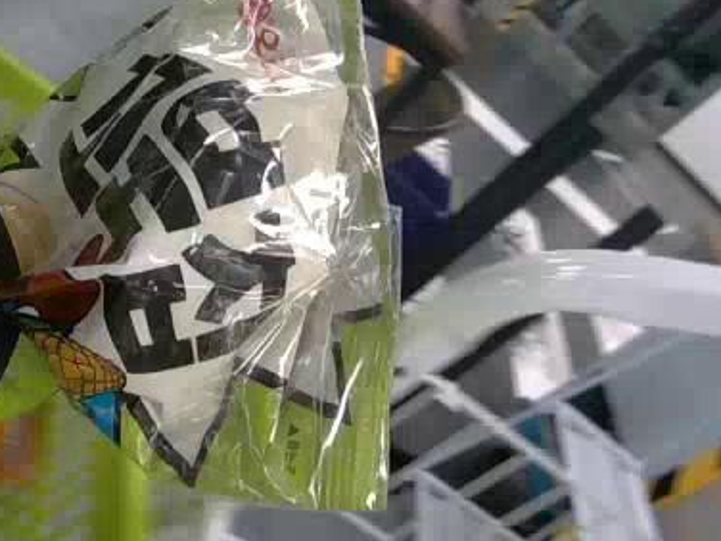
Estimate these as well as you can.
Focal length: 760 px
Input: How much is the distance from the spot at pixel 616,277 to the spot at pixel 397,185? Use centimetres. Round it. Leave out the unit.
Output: 227
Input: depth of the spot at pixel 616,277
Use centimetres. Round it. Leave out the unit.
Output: 23
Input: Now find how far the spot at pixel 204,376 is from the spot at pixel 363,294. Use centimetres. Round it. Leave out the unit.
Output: 4
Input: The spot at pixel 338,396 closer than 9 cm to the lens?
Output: nope
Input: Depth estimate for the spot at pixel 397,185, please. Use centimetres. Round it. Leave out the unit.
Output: 248
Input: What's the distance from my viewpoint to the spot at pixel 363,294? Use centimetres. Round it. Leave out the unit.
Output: 18
